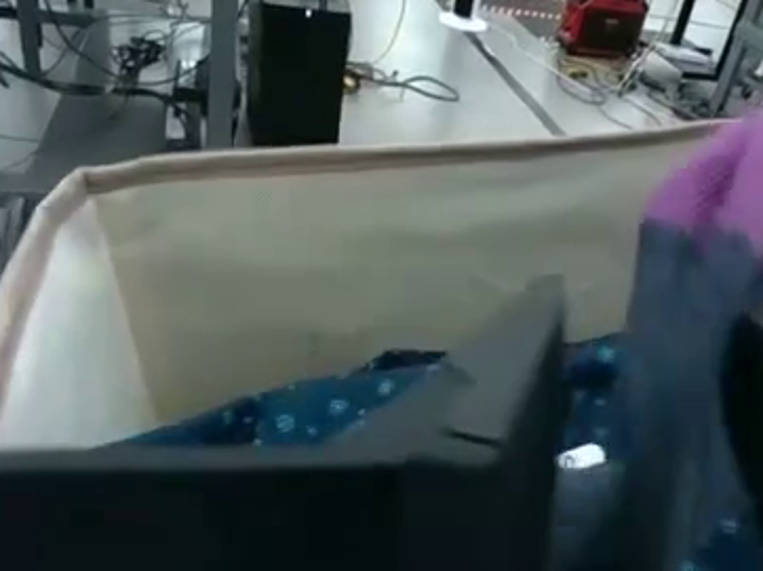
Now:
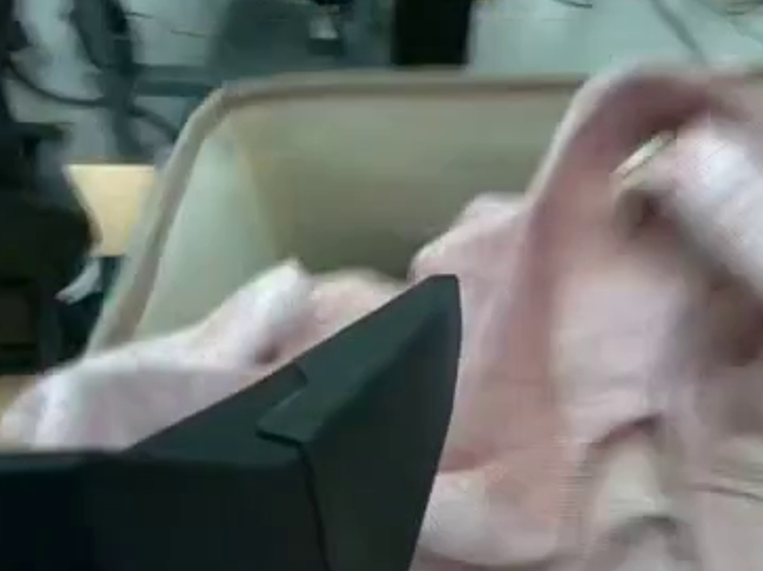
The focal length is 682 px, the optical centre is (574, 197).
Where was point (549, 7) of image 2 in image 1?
[415, 101]
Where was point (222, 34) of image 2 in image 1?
[50, 137]
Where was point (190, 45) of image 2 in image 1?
[10, 149]
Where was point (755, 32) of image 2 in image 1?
[618, 119]
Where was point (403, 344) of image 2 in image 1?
on the gripper
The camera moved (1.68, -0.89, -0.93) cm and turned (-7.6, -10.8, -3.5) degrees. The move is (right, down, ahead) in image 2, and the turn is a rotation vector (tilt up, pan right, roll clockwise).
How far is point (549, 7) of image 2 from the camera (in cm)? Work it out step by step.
Same point in image 1: (415, 101)
Lens distortion: small
Corrected for the turn = (415, 101) rotated by (7.6, 10.8, 3.5) degrees = (553, 4)
Disparity in x = 553 - 549 = 4 px, too small to triangulate
Depth by eye ~ 263.9 cm
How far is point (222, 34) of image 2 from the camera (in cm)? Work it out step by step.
Same point in image 1: (50, 137)
Lens distortion: small
Corrected for the turn = (50, 137) rotated by (7.6, 10.8, 3.5) degrees = (228, 31)
Disparity in x = 228 - 222 = 6 px, too small to triangulate
Depth by eye ~ 182.6 cm
